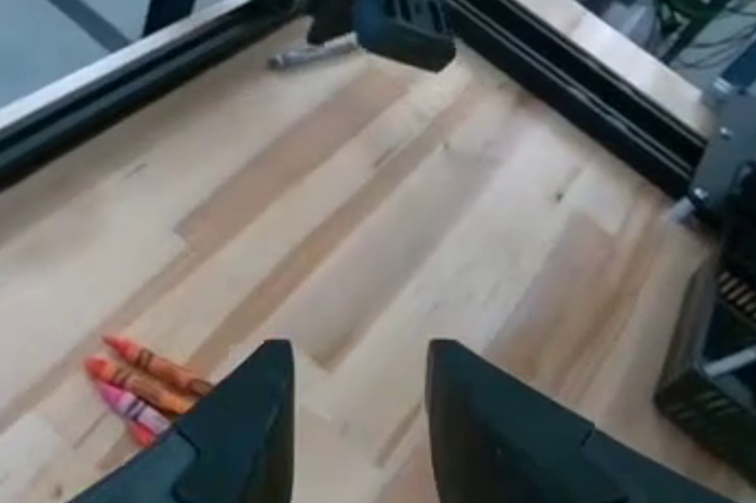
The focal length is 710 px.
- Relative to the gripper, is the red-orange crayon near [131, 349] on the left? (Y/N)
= Y
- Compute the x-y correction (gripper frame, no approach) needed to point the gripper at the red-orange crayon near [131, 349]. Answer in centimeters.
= 9.0 left, 9.7 down
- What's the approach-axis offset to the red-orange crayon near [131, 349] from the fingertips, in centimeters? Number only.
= 19.4
